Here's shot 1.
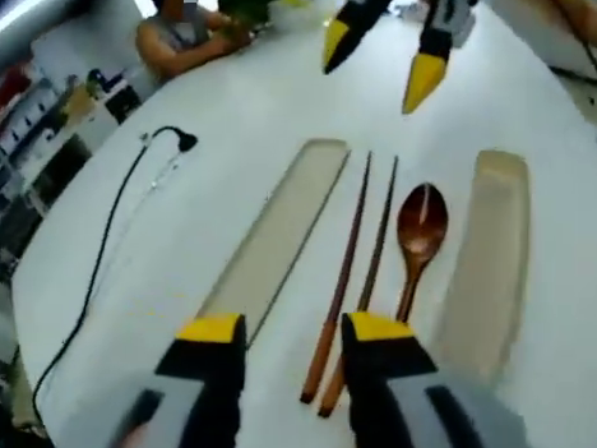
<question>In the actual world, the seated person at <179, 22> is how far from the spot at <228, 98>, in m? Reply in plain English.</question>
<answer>As the crow flies, the seated person at <179, 22> to the spot at <228, 98> is 0.791 metres.</answer>
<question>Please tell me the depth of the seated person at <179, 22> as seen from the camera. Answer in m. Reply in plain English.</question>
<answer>From the viewpoint of this photo, the seated person at <179, 22> is 0.822 metres away.</answer>
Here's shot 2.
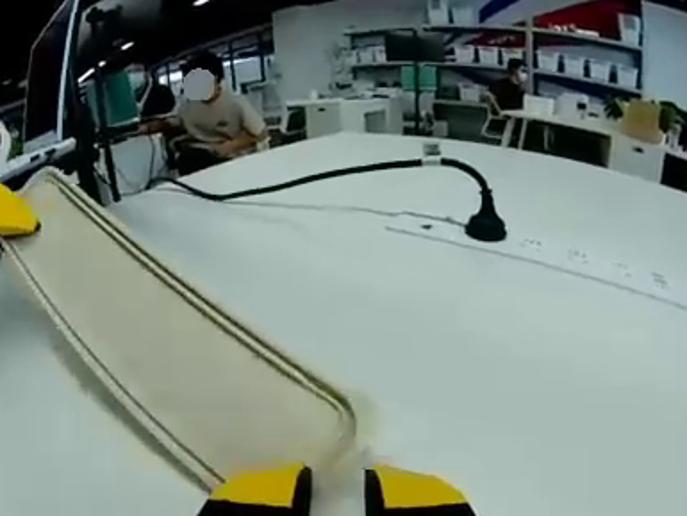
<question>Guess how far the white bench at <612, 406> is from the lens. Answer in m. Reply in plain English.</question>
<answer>The white bench at <612, 406> lies at roughly 0.138 metres from the camera.</answer>
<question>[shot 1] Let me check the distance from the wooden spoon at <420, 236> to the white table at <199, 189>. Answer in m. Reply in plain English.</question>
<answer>The estimated distance from the white table at <199, 189> to the wooden spoon at <420, 236> is 0.262 metres.</answer>
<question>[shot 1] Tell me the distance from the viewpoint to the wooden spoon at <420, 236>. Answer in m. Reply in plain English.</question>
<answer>Seen from the camera, the wooden spoon at <420, 236> lies at a depth of 0.176 metres.</answer>
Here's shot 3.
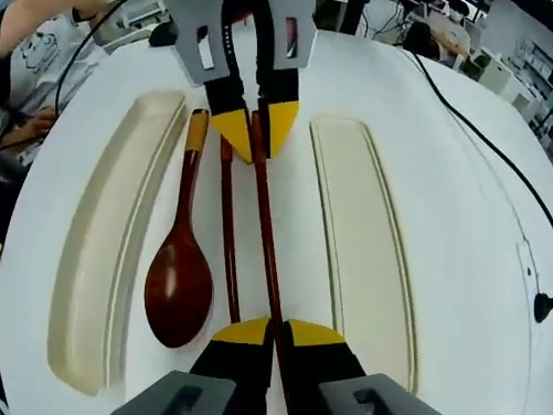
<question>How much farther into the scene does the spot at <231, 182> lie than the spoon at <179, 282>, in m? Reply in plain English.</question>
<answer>From the camera, the spot at <231, 182> is more distant than the spoon at <179, 282> by 0.050 metres.</answer>
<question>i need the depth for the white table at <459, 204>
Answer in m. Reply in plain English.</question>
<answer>In this image, the depth of the white table at <459, 204> is roughly 0.173 metres.</answer>
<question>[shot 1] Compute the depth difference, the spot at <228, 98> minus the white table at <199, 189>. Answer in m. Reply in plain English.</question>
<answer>Along the depth axis, the spot at <228, 98> lies beyond the white table at <199, 189> by 0.162 metres.</answer>
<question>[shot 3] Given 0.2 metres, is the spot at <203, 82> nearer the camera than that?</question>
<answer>Yes</answer>
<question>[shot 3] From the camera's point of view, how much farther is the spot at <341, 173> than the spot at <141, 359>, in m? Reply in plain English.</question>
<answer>The distance from the camera to the spot at <341, 173> minus the distance to the spot at <141, 359> comes out to 0.075 metres.</answer>
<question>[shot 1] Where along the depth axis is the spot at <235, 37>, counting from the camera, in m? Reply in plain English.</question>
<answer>The depth of the spot at <235, 37> is 0.747 metres.</answer>
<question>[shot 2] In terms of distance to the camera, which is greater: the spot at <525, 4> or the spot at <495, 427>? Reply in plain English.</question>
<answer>Seen from the camera, of the spot at <525, 4> and the spot at <495, 427> the further one is the spot at <525, 4>.</answer>
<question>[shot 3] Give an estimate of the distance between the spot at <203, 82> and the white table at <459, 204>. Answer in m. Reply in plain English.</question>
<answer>The estimated distance from the white table at <459, 204> to the spot at <203, 82> is 0.234 metres.</answer>
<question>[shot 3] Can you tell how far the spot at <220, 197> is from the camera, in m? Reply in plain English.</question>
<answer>From where the picture was taken, the spot at <220, 197> is about 0.155 metres away.</answer>
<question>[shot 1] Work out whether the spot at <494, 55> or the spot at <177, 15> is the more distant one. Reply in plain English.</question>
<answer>Measured from the camera, the farther of the spot at <494, 55> and the spot at <177, 15> is the spot at <177, 15>.</answer>
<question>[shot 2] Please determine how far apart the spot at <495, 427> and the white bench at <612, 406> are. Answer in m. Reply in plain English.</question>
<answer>The direct distance between the spot at <495, 427> and the white bench at <612, 406> works out to 0.067 metres.</answer>
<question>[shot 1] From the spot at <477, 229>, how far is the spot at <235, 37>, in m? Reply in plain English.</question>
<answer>The distance from the spot at <477, 229> to the spot at <235, 37> is 0.940 metres.</answer>
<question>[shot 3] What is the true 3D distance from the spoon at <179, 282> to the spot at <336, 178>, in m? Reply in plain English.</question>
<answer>The vector from the spoon at <179, 282> to the spot at <336, 178> has a length of 0.128 metres.</answer>
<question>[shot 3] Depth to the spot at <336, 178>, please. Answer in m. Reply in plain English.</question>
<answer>The camera sees the spot at <336, 178> at a depth of 0.171 metres.</answer>
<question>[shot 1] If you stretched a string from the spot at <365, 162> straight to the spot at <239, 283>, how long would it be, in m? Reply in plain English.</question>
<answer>Measured point to point, the spot at <365, 162> and the spot at <239, 283> are 0.165 metres apart.</answer>
